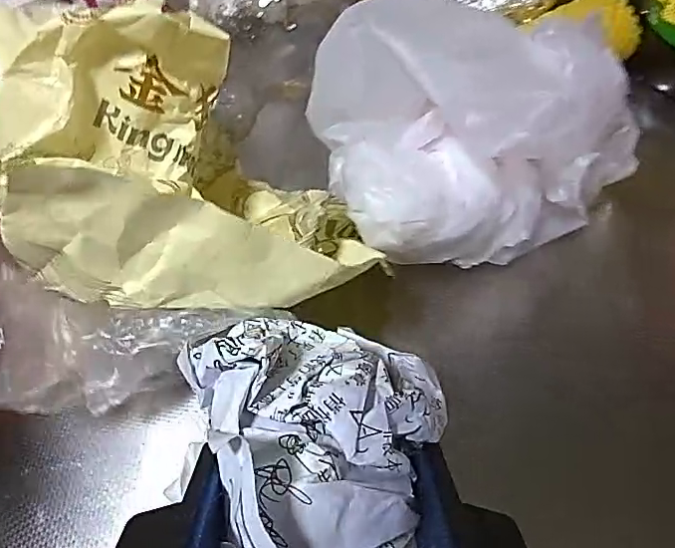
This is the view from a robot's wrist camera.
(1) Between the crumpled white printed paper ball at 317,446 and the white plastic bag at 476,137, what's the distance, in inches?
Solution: Approximately 4.0 inches.
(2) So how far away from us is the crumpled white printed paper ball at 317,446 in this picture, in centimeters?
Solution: Approximately 10.6 centimeters.
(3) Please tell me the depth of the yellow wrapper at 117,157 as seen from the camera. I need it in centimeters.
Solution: I'd estimate 14.9 centimeters.
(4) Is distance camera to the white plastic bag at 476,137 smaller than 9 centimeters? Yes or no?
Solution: No
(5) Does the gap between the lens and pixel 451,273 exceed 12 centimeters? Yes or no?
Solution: Yes
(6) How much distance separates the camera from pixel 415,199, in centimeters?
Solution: 17.0 centimeters, roughly.
